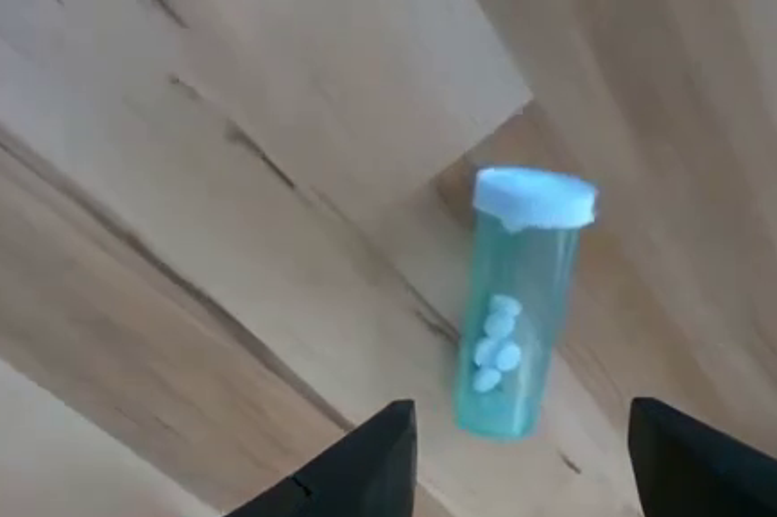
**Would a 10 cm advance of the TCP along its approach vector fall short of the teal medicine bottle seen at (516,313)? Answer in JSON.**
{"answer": false}

